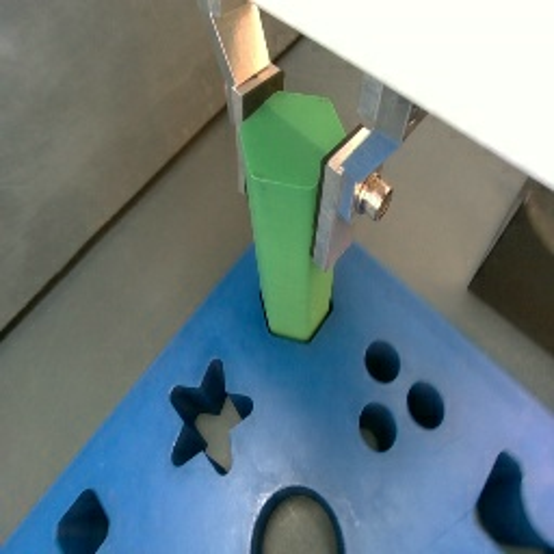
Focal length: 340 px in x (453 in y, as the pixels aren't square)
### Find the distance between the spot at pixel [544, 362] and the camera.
0.223 meters

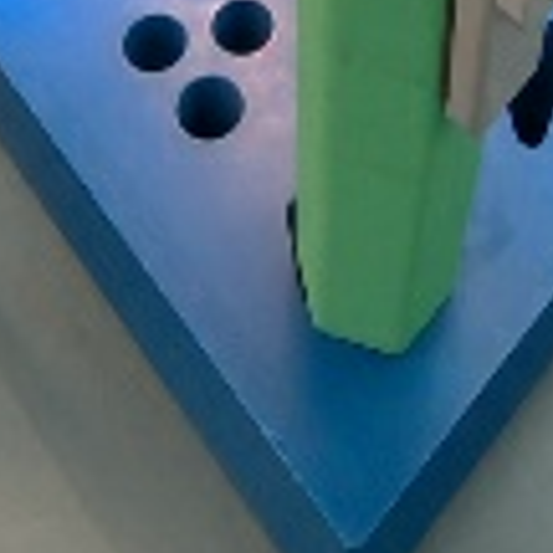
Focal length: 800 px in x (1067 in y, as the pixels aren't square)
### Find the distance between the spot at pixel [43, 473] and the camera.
0.239 meters

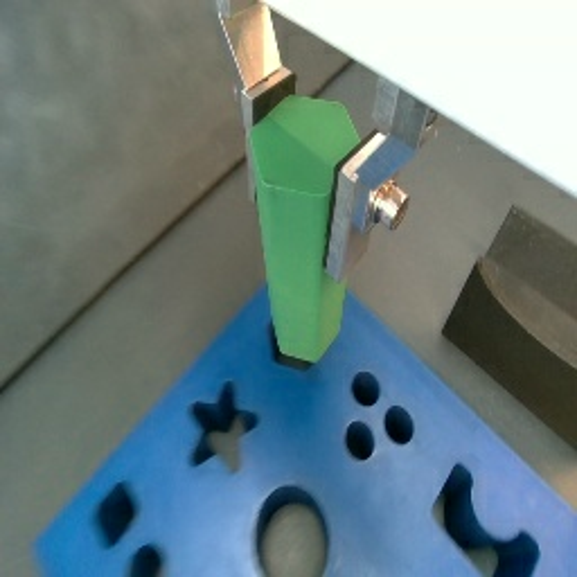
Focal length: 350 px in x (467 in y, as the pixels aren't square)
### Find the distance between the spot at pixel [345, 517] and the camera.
0.203 meters

